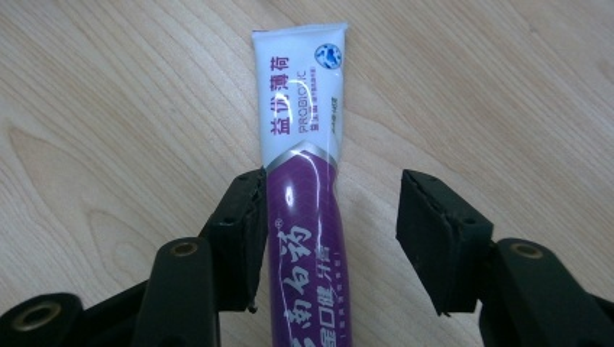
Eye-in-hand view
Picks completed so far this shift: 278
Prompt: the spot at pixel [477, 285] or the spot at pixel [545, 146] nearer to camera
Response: spot at pixel [477, 285]

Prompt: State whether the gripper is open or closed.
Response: Open

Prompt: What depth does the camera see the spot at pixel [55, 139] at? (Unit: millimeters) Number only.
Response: 147

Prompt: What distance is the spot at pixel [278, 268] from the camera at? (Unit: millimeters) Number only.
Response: 117

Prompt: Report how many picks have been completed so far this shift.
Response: 278 picks

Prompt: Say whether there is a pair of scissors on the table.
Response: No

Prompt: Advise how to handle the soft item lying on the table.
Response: Grip gently, avoid squeezing hard

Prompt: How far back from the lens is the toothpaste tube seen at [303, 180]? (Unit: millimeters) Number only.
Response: 123

